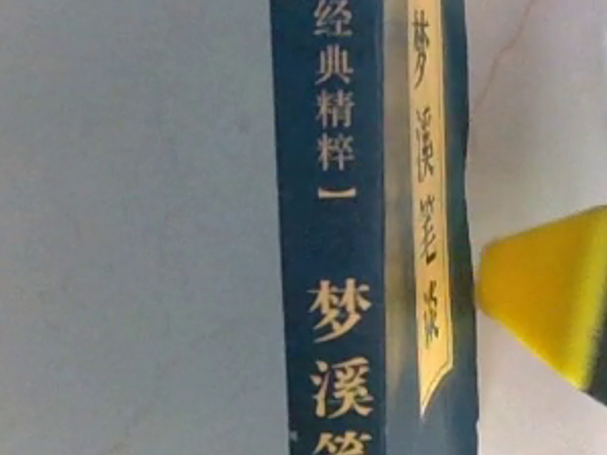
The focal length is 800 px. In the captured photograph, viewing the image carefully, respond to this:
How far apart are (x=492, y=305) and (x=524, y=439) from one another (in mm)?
87

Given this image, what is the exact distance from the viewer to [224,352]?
0.559 ft

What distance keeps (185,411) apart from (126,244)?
0.124 ft

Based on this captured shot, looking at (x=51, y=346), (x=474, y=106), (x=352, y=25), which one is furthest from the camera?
(x=474, y=106)

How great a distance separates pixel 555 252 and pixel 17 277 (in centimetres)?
10.1

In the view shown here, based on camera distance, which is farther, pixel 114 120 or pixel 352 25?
pixel 114 120

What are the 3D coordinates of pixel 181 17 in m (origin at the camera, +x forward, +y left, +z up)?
(0.157, 0.023, 0.040)

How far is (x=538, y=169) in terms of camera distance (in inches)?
9.02

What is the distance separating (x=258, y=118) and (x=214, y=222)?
24mm

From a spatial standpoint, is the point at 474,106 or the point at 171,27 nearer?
the point at 171,27

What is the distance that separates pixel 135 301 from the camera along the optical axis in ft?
0.52

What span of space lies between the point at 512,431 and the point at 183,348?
119 millimetres

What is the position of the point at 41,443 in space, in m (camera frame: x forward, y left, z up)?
(0.148, 0.049, -0.041)

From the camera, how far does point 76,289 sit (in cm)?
15.0

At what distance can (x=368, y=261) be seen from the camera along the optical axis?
0.226 ft

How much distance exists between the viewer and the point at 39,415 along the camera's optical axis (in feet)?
0.48

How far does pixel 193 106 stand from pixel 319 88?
97 mm

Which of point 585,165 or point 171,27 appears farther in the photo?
point 585,165

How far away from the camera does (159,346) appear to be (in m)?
0.16

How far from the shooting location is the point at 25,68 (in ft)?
0.46

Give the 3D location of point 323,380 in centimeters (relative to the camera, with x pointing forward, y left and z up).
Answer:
(7.0, -0.2, -1.4)

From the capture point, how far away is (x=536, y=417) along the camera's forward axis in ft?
0.80

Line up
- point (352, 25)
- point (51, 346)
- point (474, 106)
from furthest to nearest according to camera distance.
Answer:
point (474, 106) > point (51, 346) > point (352, 25)
